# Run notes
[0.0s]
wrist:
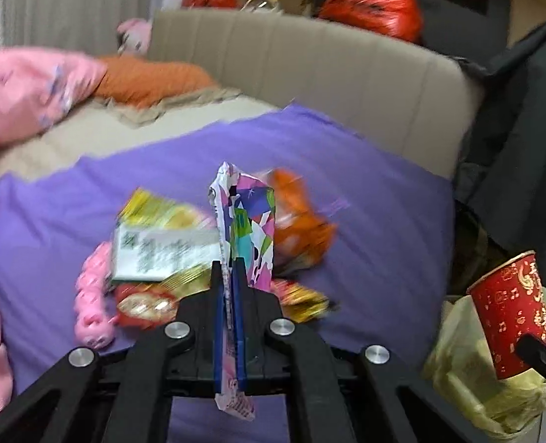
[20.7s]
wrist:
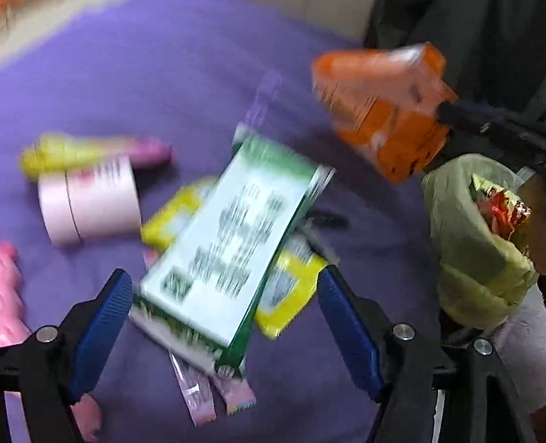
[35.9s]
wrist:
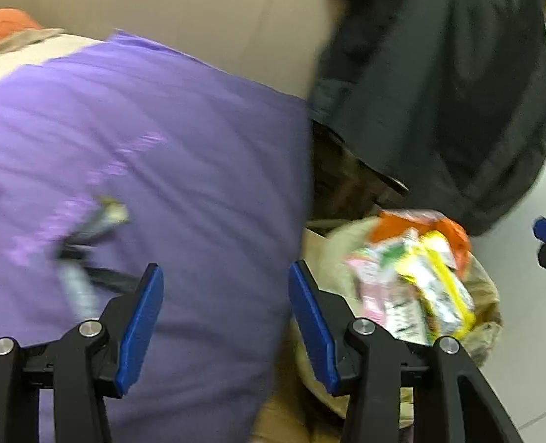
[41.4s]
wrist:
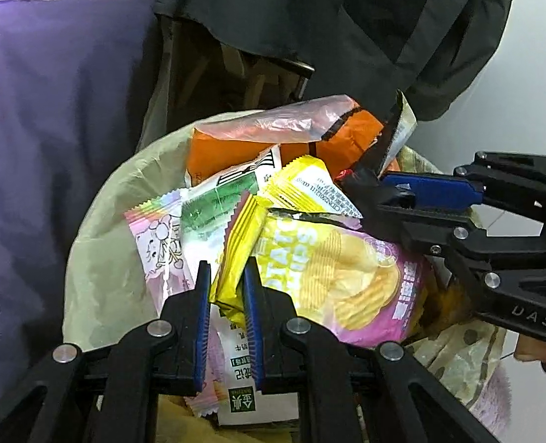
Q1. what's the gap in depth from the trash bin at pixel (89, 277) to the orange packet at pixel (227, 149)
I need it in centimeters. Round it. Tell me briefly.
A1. About 5 cm further away.

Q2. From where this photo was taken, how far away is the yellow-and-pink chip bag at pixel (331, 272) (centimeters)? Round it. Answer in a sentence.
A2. That's 13 cm.

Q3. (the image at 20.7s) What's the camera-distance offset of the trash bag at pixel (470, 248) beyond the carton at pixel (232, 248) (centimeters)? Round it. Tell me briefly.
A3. About 15 cm further away.

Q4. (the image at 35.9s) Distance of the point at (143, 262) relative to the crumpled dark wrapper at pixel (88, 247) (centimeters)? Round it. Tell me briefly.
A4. Somewhere around 5 cm.

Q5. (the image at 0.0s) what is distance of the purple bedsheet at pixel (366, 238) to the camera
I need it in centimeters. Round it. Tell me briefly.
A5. 46 cm from the camera.

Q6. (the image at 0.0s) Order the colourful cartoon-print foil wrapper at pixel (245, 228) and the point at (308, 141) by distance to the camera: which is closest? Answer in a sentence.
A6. The colourful cartoon-print foil wrapper at pixel (245, 228) is in front.

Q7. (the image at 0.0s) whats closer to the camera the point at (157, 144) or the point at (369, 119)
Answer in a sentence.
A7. It's the point at (157, 144).

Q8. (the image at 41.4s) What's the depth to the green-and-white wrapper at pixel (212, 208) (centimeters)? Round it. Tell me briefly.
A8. Approximately 14 cm.

